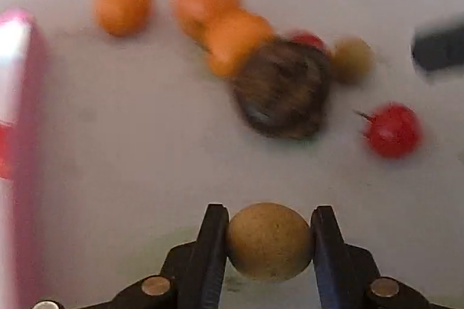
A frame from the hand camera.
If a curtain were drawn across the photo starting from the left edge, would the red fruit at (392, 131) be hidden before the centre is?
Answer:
no
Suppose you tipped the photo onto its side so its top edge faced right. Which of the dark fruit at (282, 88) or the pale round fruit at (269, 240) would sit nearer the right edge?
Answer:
the dark fruit
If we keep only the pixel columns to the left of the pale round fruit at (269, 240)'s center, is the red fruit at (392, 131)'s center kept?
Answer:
no
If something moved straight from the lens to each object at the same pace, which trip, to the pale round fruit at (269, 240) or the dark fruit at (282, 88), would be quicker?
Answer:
the pale round fruit
